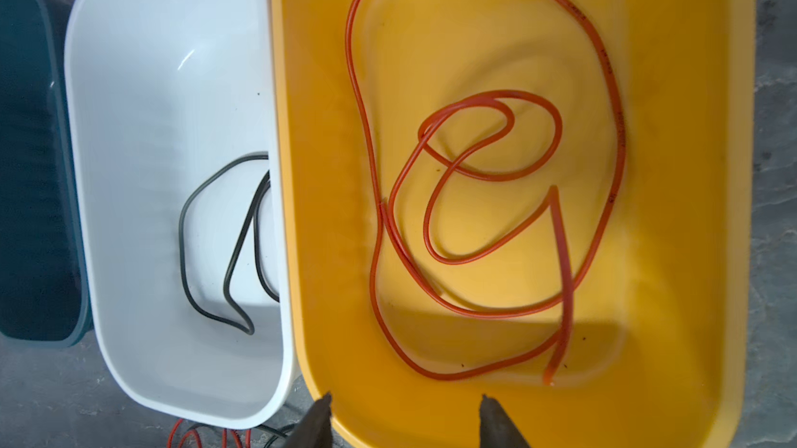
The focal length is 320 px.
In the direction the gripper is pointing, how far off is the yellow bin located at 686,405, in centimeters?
1.1cm

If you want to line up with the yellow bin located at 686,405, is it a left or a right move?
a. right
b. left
a.

